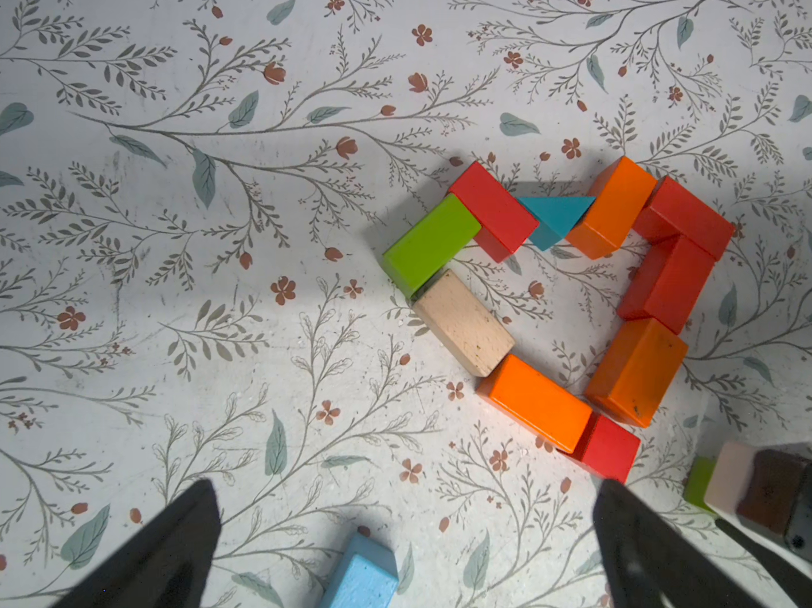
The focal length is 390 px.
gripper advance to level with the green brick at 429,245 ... 16.0 cm
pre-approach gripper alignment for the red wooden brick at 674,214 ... 18.4 cm to the right, then 0.6 cm up
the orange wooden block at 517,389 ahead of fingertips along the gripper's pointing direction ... 11.5 cm
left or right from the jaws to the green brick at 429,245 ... right
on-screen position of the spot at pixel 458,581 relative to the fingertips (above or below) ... below
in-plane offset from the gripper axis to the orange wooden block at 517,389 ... 6.7 cm to the right, then 7.0 cm down
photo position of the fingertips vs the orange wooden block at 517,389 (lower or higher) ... lower
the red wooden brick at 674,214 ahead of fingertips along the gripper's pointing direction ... 19.1 cm
